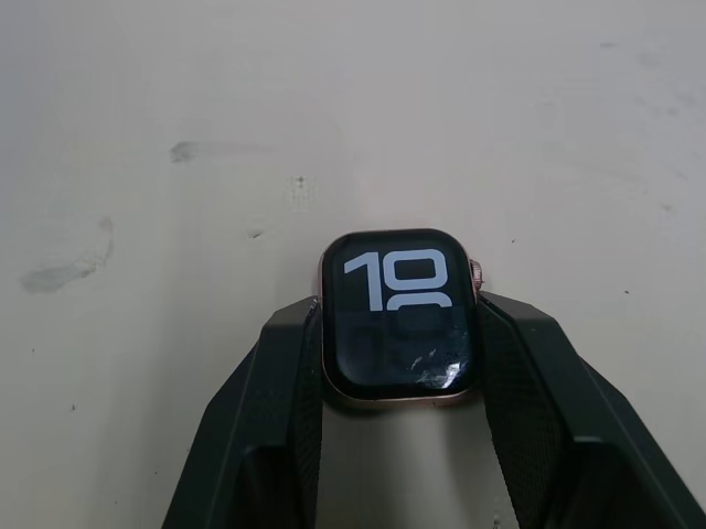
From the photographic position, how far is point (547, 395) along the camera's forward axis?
6.2cm

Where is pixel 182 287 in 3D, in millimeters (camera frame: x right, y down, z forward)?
(-45, 7, 114)

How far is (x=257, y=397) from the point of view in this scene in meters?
0.06

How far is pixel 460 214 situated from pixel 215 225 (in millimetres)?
71

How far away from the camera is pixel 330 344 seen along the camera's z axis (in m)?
0.09

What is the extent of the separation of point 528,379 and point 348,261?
4.8 centimetres

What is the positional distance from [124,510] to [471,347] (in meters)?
0.08

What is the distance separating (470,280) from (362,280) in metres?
0.03

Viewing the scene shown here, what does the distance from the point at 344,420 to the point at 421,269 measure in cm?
3.8

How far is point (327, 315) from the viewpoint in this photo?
0.09 meters

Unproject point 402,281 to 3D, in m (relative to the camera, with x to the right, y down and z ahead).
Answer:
(0.011, 0.004, 0.097)

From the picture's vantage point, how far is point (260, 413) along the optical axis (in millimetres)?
61

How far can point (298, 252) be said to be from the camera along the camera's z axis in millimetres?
119

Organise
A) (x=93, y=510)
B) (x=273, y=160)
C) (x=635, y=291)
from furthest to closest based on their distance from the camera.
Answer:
(x=273, y=160)
(x=635, y=291)
(x=93, y=510)

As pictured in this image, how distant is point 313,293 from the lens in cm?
11.2

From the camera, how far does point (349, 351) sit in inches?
3.52

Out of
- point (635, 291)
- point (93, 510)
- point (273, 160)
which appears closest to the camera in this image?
point (93, 510)

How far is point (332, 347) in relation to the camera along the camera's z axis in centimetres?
9.0

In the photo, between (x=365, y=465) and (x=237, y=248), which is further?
(x=237, y=248)

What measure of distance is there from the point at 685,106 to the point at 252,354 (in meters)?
0.17

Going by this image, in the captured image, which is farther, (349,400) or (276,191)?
(276,191)

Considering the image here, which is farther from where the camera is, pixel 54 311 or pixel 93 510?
pixel 54 311

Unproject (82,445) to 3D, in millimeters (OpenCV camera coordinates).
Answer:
(-59, 40, 93)
